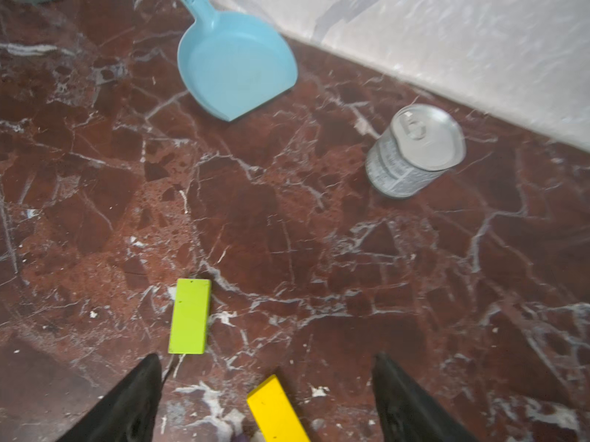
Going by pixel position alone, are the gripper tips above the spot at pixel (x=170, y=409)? Yes.
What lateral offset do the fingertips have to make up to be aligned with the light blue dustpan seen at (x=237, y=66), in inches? I'd say 1.7 inches left.
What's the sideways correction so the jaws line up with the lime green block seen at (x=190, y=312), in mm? Around 69 millimetres left.
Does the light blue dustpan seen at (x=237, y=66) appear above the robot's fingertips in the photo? Yes.
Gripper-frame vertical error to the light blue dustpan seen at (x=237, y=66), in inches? Move the gripper 4.4 inches up.
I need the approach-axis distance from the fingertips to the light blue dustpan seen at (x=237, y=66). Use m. That'd be 0.329 metres.
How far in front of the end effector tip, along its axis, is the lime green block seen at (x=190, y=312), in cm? Looks like 10.4 centimetres.
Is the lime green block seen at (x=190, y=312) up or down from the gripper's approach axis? Shift down.
